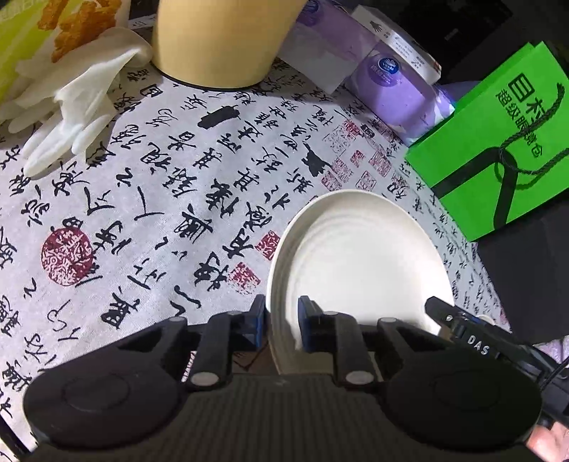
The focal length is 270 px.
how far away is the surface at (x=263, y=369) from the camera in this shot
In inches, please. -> Maybe 6.2 in.
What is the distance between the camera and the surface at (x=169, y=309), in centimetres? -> Estimated at 14.9 cm.
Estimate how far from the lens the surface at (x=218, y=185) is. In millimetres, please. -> Close to 194 mm.
